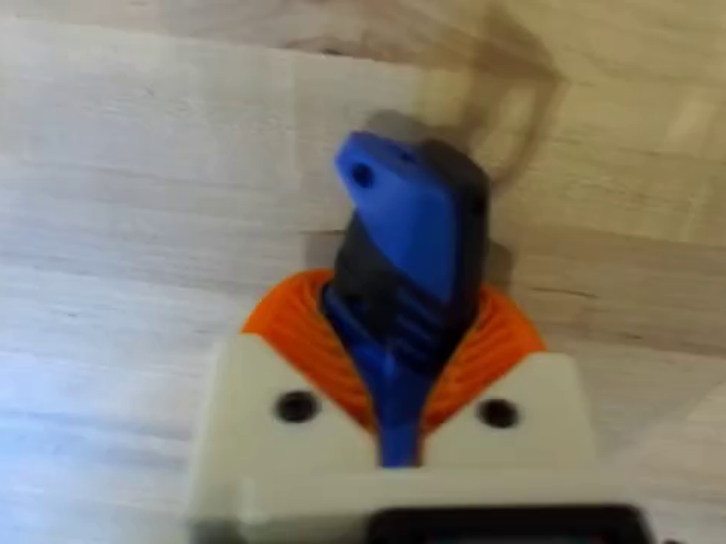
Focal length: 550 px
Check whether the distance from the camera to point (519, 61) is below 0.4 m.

Yes.

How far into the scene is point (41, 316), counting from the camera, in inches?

9.3 in.

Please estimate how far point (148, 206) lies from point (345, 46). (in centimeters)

9.2 cm.

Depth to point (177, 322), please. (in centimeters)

22.9 cm.

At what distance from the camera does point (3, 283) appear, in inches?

9.1 in.

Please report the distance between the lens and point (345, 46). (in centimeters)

16.5 cm.

